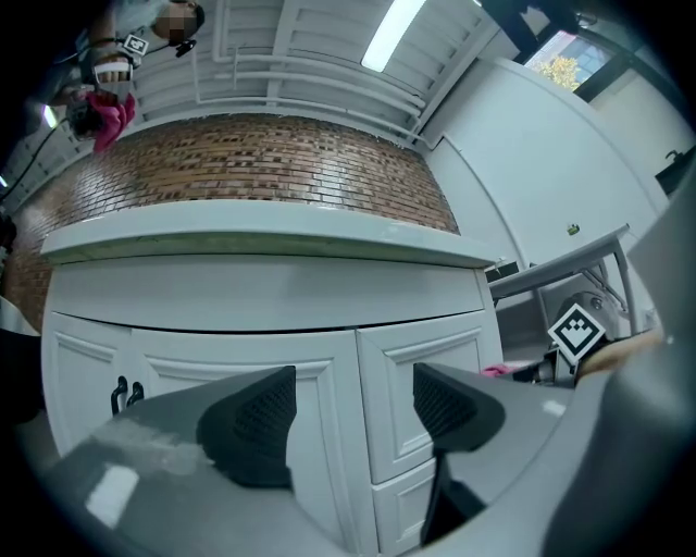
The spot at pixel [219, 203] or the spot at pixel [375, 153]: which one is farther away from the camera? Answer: The spot at pixel [375, 153].
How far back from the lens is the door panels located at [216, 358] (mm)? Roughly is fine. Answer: 134 mm.
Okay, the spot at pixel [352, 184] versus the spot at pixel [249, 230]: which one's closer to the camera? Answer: The spot at pixel [249, 230].
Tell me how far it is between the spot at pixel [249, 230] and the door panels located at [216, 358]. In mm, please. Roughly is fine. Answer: 139 mm.
